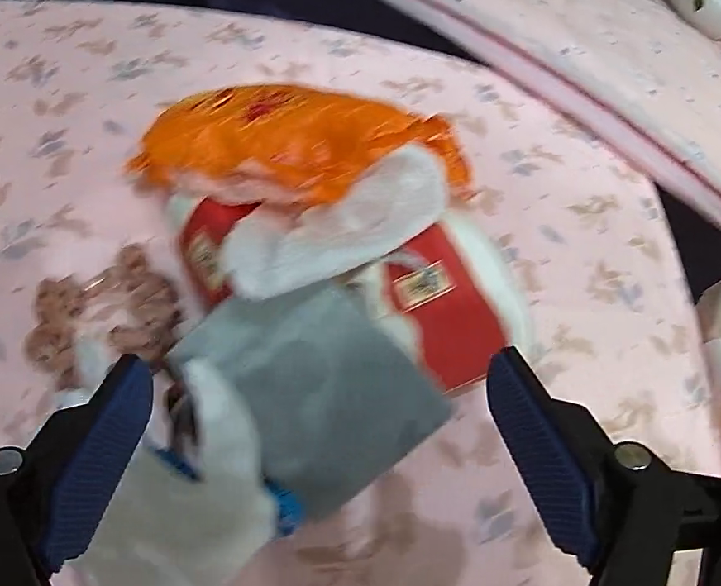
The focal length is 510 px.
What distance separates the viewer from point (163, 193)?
261 millimetres

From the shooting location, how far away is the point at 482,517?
21.7 cm

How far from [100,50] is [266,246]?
268 millimetres

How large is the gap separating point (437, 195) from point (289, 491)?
0.146 metres

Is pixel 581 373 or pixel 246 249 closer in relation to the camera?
pixel 246 249

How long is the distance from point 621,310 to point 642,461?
0.816ft

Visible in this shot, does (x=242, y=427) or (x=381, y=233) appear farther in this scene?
(x=381, y=233)

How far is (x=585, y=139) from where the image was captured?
380 millimetres

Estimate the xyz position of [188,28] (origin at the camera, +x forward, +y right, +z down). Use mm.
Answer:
(344, -134, -206)

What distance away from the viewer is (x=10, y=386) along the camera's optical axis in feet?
0.635

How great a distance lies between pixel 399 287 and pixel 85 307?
0.489 feet

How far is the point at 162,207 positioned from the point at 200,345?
0.113 meters

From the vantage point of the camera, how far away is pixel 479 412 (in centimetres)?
24.3

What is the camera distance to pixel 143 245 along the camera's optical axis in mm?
245

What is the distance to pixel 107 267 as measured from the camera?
0.233 metres

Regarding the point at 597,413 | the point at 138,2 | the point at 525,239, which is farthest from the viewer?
the point at 138,2

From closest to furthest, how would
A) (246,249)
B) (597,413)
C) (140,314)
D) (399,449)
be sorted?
(246,249)
(399,449)
(140,314)
(597,413)

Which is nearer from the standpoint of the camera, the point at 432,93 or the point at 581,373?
the point at 581,373

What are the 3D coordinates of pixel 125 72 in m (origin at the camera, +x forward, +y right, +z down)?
(0.304, -0.164, -0.151)

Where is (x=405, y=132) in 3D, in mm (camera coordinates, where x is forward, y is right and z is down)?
(217, 21, -70)

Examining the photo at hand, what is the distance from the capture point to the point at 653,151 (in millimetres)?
363

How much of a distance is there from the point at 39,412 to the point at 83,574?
0.250 ft

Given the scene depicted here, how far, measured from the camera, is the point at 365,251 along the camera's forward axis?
19.7cm
